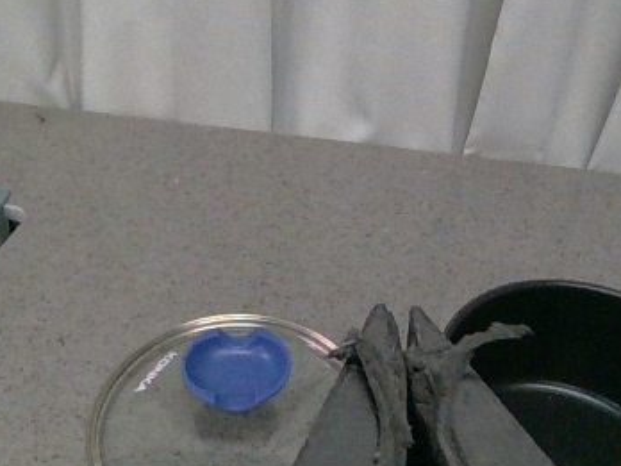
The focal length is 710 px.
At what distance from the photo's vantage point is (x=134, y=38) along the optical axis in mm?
696

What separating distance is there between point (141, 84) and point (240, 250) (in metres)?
0.252

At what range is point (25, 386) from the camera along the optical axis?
0.454m

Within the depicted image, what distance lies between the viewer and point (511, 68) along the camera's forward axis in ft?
2.118

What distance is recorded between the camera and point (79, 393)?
45.2cm

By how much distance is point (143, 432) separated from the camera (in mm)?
426

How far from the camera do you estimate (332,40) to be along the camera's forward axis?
675 mm

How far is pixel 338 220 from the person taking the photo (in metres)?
0.615

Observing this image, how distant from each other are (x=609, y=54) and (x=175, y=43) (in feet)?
1.351

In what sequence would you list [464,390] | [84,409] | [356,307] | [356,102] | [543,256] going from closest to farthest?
[464,390] → [84,409] → [356,307] → [543,256] → [356,102]

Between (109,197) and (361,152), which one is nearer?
(109,197)

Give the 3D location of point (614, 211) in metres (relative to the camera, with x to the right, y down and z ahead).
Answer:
(0.280, -0.020, 0.648)

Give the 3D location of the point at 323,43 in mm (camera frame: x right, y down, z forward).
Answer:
(13, -182, 679)

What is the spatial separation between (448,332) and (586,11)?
1.260ft

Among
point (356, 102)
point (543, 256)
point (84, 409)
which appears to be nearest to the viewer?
point (84, 409)

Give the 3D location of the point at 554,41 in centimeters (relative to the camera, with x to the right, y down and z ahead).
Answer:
(22.0, -17.2, 63.0)

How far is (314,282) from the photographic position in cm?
54.8

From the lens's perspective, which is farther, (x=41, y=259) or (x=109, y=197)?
(x=109, y=197)

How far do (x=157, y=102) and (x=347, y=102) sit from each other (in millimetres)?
196

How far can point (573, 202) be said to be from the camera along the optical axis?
659 millimetres

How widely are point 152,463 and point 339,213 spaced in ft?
0.930

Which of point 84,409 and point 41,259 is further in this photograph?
point 41,259

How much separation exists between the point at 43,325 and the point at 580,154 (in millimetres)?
521
